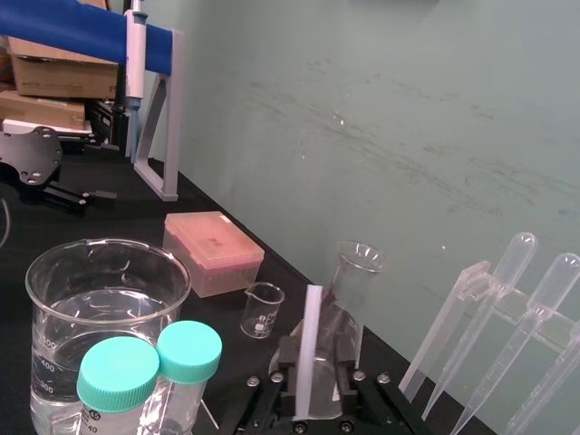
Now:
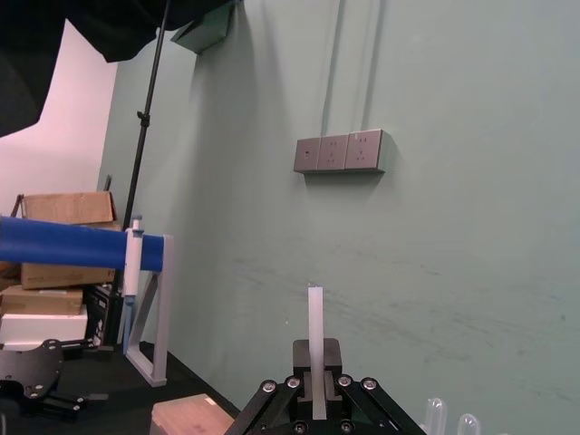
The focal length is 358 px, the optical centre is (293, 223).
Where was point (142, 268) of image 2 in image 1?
[148, 68]
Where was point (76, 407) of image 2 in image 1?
[82, 201]
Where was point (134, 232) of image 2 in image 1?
[135, 16]
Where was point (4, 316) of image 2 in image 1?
[5, 121]
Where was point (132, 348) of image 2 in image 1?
[140, 161]
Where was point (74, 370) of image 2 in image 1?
[81, 175]
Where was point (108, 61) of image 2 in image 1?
out of view
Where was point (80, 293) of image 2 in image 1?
[81, 107]
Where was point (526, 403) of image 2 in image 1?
[546, 260]
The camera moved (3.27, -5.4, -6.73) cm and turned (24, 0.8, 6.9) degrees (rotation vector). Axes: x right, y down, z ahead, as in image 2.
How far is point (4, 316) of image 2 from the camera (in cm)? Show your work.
Match in image 1: (5, 121)
Lens distortion: small
With the camera's turn undone = (5, 121) rotated by (-24, -0.8, -6.9) degrees = (-2, 309)
Disparity in y = 309 − 316 = -7 px, too small to triangulate
Depth ≈ 143.9 cm
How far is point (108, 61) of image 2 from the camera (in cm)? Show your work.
Match in image 1: out of view, so can't triangulate
Depth ≈ 117.3 cm
